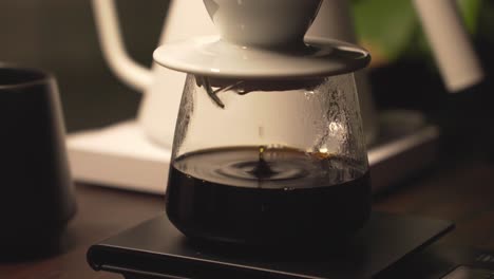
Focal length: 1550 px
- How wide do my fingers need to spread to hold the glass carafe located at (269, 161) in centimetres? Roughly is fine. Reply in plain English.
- I'd put it at 11 centimeters.
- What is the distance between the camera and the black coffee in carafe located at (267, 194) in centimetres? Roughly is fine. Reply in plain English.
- The camera is 81 centimeters from the black coffee in carafe located at (267, 194).
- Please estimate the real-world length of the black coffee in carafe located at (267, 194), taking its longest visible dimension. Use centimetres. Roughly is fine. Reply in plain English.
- 11 centimeters.
